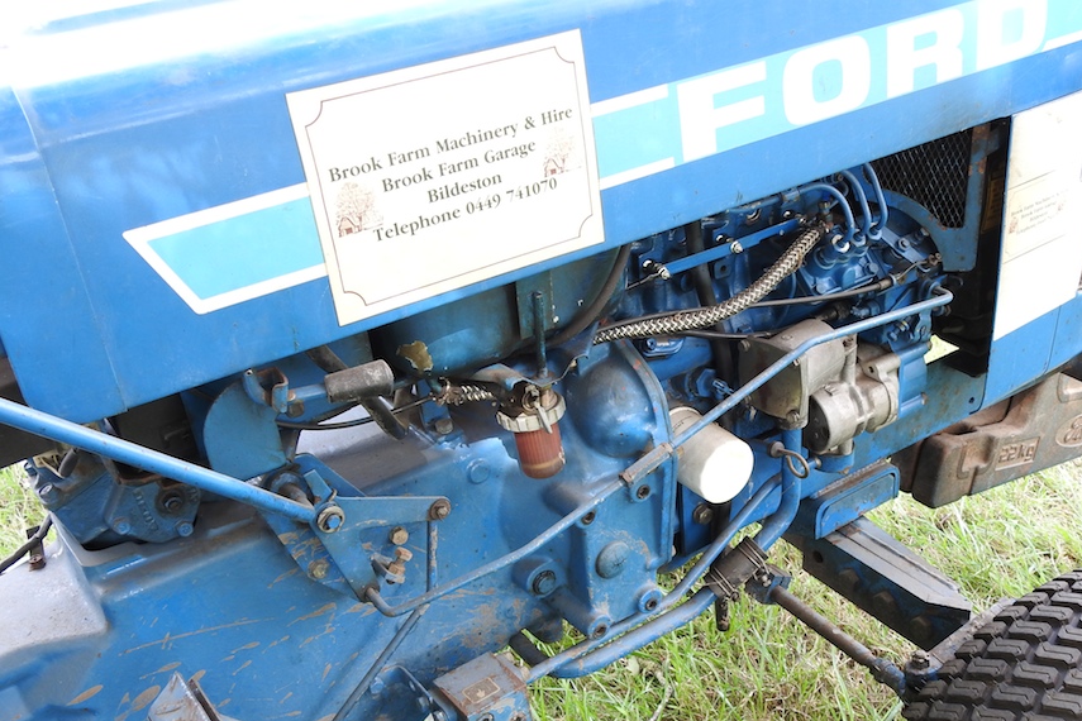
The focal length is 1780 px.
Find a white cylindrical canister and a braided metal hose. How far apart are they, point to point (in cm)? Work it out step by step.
White cylindrical canister: pixel (711, 458), depth ≈ 188.5 cm
Braided metal hose: pixel (728, 305), depth ≈ 181.7 cm
Difference in the image plane ≈ 15.7 cm
Depth difference = 188.5 − 181.7 = 6.8 cm
Straight-line distance = √(difference in the image plane² + depth difference²) = √(15.7² + 6.8²) = 17.1 cm
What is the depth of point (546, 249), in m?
1.571
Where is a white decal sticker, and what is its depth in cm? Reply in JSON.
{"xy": [449, 172], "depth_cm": 149.6}
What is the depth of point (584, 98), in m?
1.539
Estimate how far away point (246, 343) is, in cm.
146.5
